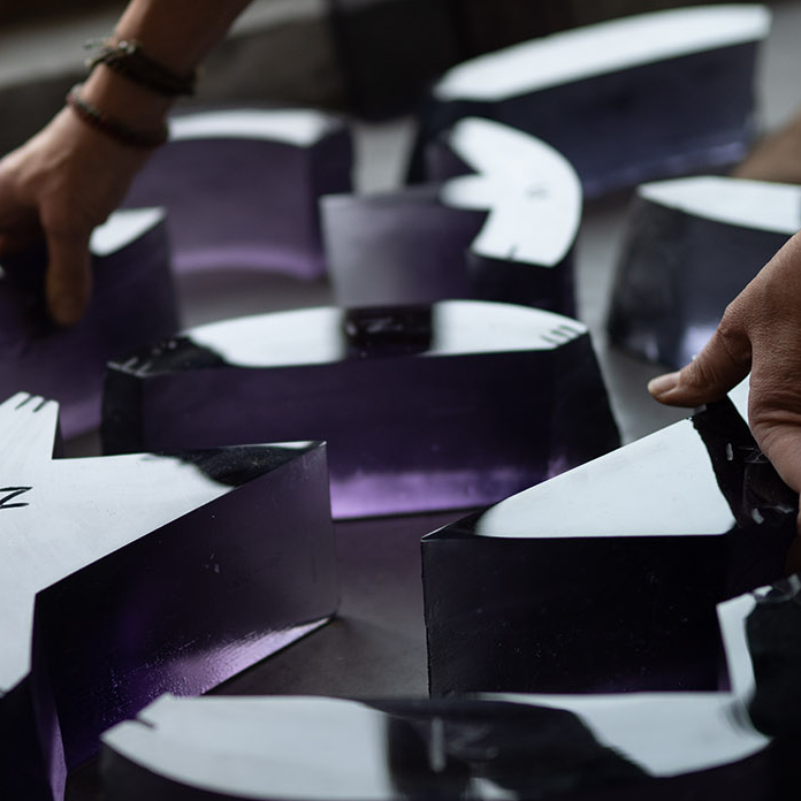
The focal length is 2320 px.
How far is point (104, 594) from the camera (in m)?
1.173
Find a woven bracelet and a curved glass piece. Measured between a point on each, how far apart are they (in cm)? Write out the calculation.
Woven bracelet: pixel (140, 68), depth ≈ 140.7 cm
Curved glass piece: pixel (82, 620), depth ≈ 116.7 cm
Offset across the image ≈ 31.0 cm
Depth offset = 140.7 - 116.7 = 24.0 cm
Total distance = √(offset across the image² + depth offset²) = √(31.0² + 24.0²) = 39.2 cm
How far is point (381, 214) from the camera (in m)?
1.545
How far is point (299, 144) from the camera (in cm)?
164.4
